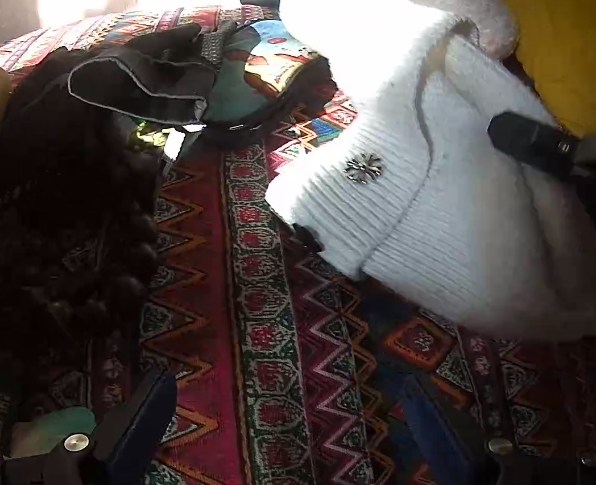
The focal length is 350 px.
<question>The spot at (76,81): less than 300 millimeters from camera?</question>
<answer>yes</answer>
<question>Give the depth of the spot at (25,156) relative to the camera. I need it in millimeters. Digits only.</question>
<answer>175</answer>
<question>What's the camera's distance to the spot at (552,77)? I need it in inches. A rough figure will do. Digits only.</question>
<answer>19</answer>
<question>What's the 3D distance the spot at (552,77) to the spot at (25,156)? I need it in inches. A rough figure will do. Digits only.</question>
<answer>31</answer>
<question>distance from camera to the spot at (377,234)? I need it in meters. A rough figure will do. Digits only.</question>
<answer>0.18</answer>
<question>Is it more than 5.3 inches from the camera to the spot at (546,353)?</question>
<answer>yes</answer>
